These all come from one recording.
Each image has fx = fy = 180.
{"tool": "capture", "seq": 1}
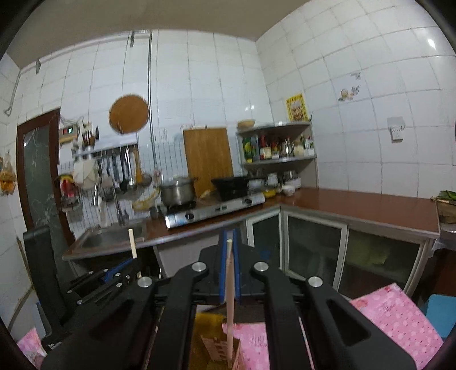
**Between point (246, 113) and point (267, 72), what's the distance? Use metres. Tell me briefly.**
approx 0.69m

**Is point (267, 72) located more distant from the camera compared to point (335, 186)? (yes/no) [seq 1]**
Yes.

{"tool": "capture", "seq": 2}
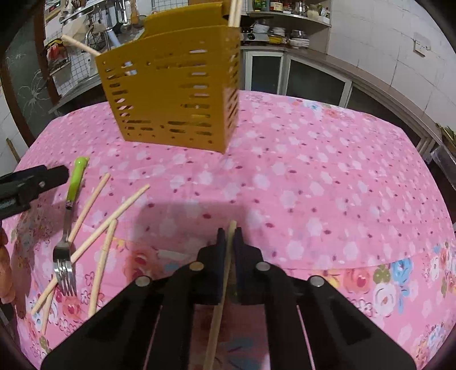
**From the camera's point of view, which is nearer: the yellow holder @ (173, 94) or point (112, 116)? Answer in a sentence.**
The yellow holder @ (173, 94) is in front.

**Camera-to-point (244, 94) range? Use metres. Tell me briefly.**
Around 0.28m.

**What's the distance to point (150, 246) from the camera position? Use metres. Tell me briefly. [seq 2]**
Roughly 0.12m from the viewpoint.

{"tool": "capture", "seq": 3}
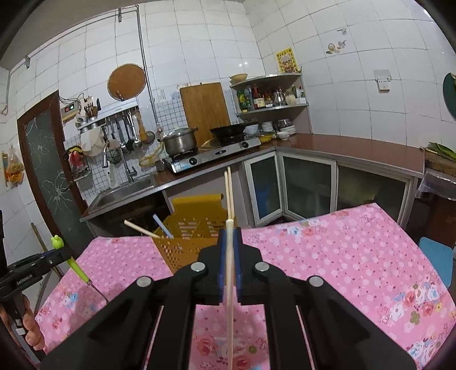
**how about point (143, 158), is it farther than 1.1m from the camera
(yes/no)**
Yes.

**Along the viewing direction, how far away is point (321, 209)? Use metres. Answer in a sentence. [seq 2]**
It's 0.14m away.

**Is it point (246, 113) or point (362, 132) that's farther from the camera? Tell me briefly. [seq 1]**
Point (246, 113), by depth.

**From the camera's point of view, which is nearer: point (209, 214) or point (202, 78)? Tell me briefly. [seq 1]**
Point (209, 214), it seems.

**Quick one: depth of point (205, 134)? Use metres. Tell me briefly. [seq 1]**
Roughly 1.56m from the viewpoint.

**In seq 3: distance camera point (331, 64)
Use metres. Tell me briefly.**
About 1.04m from the camera.

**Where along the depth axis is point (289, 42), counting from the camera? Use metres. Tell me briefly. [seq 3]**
About 1.26m.

